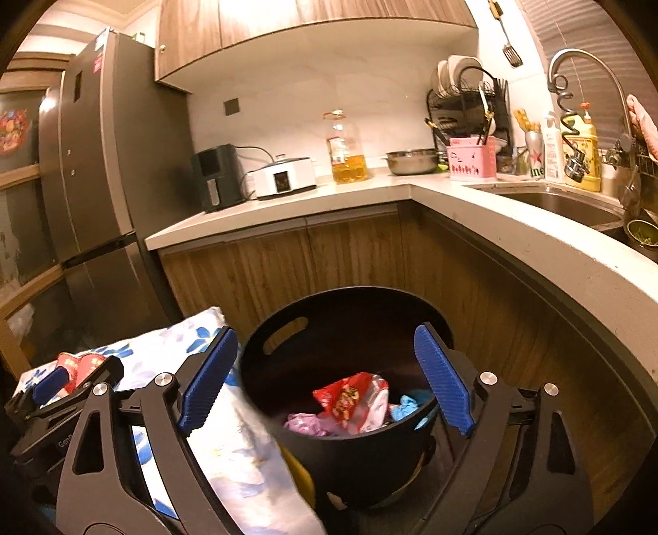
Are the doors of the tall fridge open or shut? Shut
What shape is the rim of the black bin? Round
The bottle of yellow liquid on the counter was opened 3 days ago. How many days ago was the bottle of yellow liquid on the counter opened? The bottle was opened 3 days ago.
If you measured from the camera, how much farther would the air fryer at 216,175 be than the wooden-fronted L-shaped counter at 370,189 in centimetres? 30.2
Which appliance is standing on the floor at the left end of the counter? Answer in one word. Fridge
